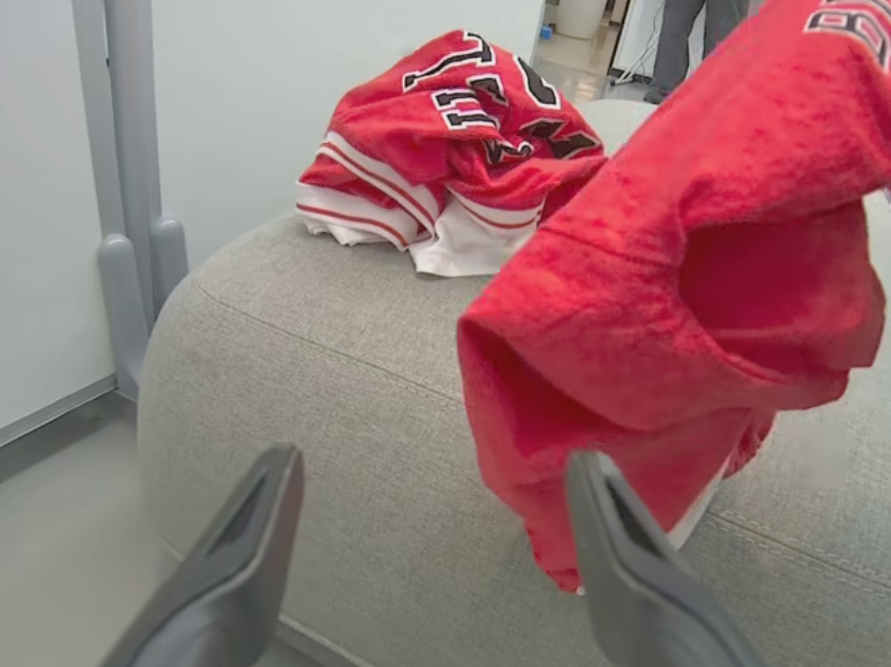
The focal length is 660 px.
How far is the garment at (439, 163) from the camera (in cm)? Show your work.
Physical span ≈ 14.7 cm
Opposite edges: (359, 241), (534, 73)
Span in pixels = √((534 − 359)² + (241 − 73)²) = 243 px
Distance from the camera = focal length × physical span ÷ span in pixels = 660 × 14.7 ÷ 243 = 39.9 cm
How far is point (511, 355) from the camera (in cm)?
19.5
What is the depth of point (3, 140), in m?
0.53
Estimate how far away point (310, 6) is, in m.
0.77
